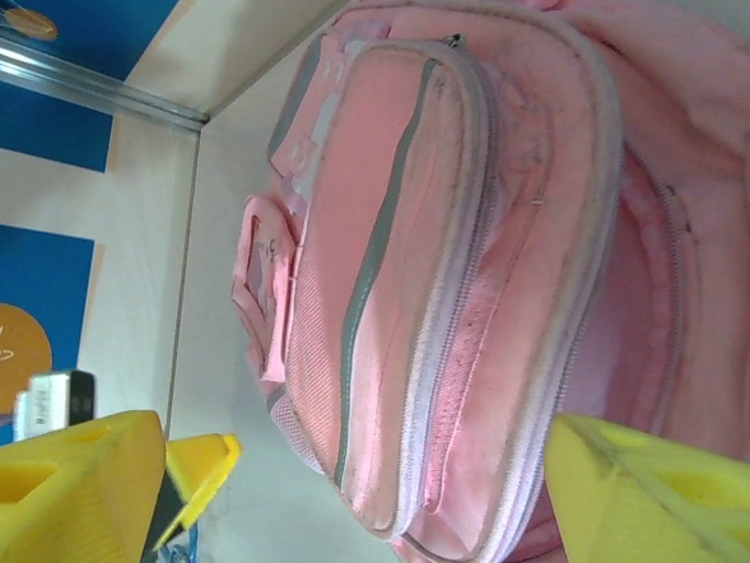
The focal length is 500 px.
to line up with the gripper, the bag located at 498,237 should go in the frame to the left.
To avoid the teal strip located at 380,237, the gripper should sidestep left.
